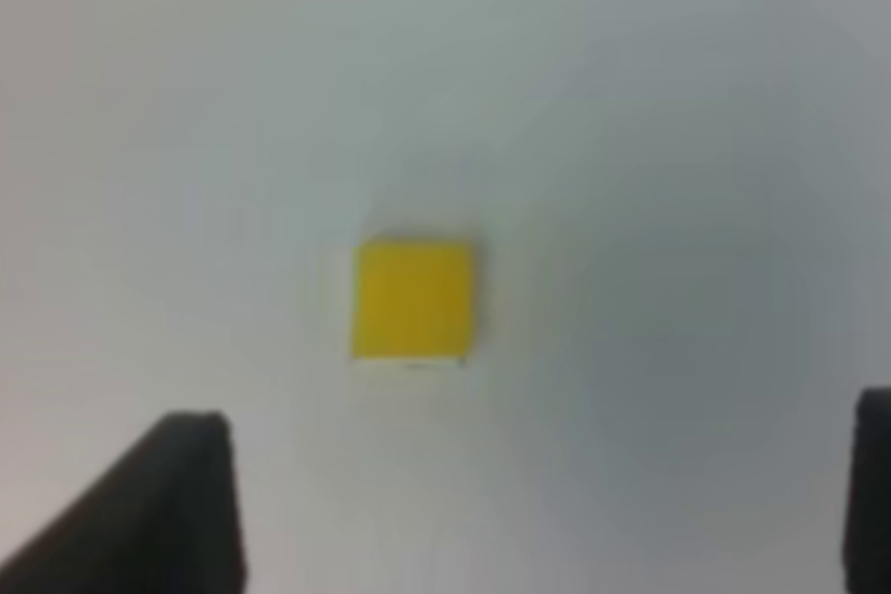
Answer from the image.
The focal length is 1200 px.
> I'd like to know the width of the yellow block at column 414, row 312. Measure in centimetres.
Around 4 cm
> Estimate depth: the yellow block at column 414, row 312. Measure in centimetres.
Around 41 cm
